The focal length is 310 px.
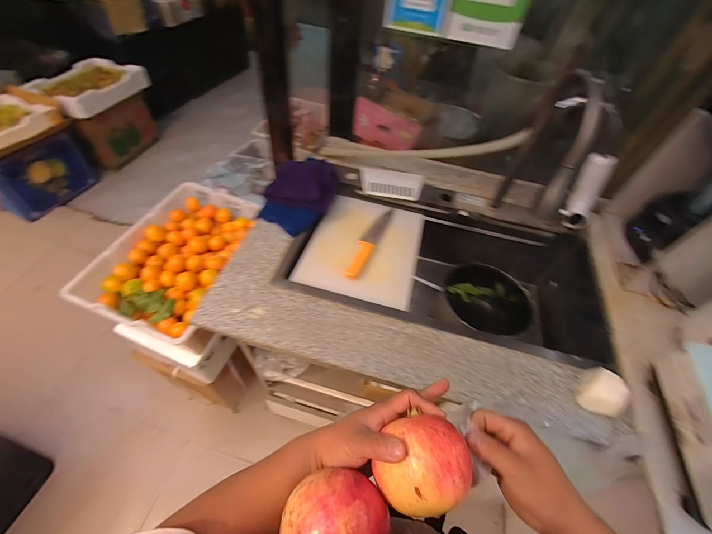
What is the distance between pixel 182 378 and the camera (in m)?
1.058

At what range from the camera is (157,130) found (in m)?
2.230

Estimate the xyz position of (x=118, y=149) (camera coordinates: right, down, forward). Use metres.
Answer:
(-1.522, -0.755, 2.007)

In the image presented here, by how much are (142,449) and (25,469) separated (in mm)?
359

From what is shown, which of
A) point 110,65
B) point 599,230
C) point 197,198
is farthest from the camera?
point 110,65

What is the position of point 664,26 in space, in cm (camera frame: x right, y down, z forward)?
(103.2, -80.6, 104.7)

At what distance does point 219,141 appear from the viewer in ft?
7.837

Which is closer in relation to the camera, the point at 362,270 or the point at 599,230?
the point at 362,270

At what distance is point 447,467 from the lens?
26.1 centimetres

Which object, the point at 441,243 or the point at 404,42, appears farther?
the point at 404,42

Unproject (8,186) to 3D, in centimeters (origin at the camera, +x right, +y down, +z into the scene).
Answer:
(-173.4, -40.3, 155.9)

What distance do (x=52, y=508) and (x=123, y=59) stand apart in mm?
2334

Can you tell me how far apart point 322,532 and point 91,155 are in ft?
7.865

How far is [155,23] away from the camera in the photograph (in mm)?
1986

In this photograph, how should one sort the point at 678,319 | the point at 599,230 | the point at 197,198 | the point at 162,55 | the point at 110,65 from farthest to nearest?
the point at 162,55
the point at 110,65
the point at 197,198
the point at 599,230
the point at 678,319

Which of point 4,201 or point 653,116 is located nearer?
point 653,116

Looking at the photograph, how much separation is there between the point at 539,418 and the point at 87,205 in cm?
242.5

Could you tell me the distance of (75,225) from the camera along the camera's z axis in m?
1.801

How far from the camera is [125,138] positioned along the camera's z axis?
201.8 cm

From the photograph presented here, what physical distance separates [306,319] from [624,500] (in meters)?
0.606

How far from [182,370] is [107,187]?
1579 mm

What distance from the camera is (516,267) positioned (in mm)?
1198

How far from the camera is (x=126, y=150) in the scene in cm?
205.6
